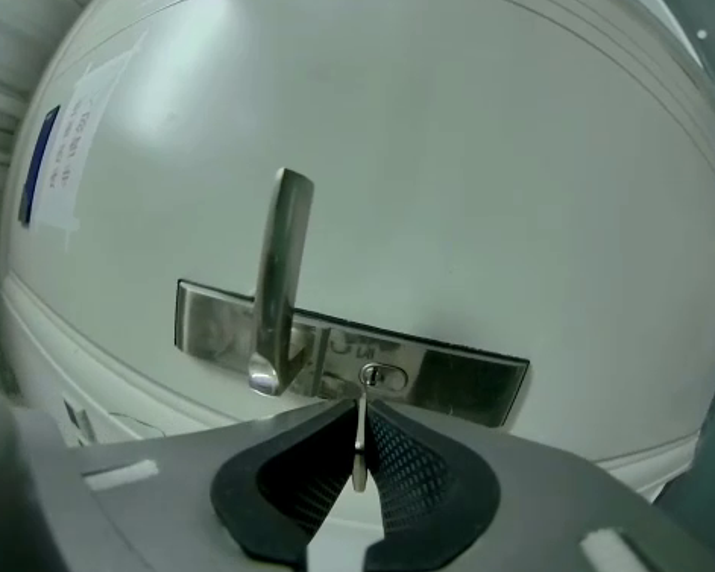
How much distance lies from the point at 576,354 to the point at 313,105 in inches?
12.35

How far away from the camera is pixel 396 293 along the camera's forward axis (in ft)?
0.54

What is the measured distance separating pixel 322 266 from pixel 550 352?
8.01 inches

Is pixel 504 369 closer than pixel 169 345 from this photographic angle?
Yes

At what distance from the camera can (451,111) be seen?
0.496ft

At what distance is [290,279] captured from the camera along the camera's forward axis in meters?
0.12

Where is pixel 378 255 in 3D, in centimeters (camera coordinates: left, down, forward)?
(-1.5, -2.2, 16.3)

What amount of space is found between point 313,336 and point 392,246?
8.6 centimetres

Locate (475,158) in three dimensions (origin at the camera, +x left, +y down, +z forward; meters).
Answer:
(-0.090, -0.099, 0.152)

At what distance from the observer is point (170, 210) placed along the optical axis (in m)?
0.17

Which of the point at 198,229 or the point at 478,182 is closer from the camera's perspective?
the point at 478,182

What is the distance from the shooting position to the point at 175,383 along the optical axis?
0.611ft

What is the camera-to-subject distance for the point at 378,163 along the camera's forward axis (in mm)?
159

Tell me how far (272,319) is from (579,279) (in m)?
0.24

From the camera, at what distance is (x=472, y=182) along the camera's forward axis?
0.505ft

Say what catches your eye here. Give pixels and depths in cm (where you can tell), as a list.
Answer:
- lock plate (466, 378): 15.5 cm
- door (459, 141): 15.3 cm
- keyhole (378, 378): 15.9 cm
- thin key (359, 436)

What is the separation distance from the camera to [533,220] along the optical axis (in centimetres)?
15.1

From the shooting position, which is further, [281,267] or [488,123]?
[488,123]
